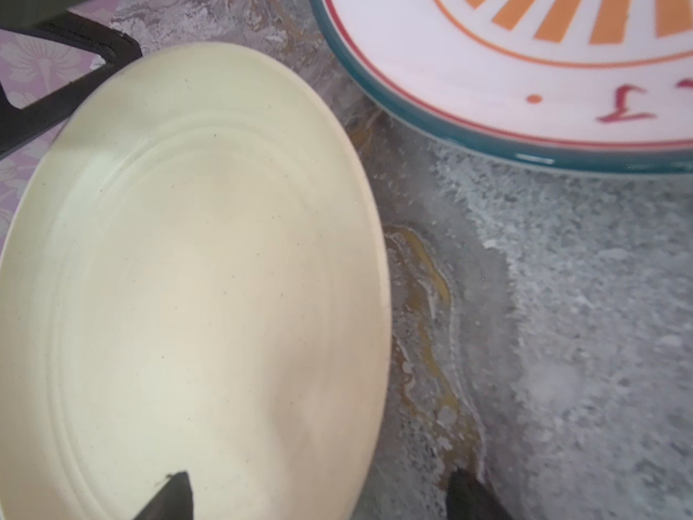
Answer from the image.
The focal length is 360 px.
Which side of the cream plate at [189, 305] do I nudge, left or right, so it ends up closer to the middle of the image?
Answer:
Left
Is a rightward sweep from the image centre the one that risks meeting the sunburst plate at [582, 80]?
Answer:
Yes
